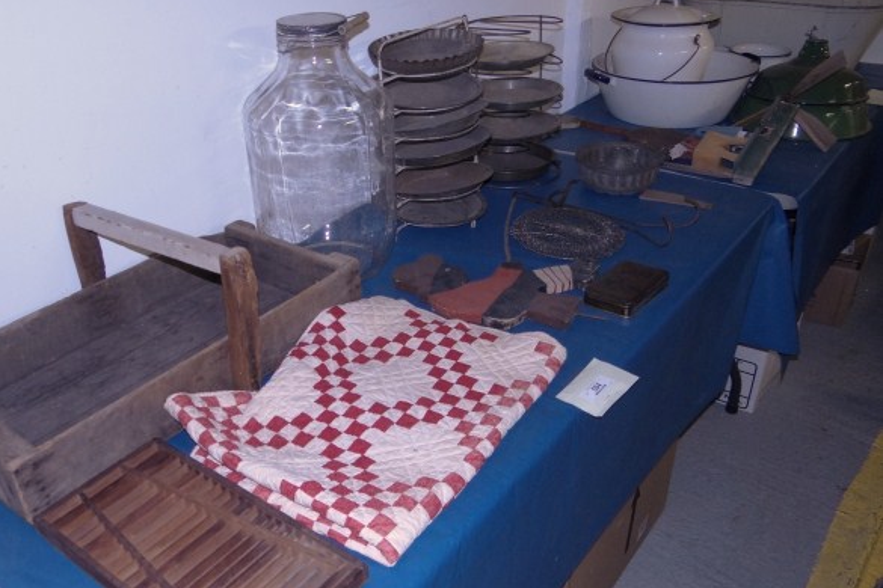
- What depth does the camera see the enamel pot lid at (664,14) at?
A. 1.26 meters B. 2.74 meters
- B.
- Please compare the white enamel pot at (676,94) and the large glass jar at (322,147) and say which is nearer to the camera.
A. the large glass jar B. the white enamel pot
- A.
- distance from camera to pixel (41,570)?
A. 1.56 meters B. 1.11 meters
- A.
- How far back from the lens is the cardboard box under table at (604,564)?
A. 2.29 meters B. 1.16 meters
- A.
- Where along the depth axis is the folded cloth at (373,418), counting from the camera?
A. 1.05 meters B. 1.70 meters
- B.
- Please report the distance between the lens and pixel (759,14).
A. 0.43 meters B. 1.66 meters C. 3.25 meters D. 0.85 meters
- C.
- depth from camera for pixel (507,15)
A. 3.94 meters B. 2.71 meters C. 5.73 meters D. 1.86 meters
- B.
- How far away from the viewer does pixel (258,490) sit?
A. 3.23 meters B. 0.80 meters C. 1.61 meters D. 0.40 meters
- C.
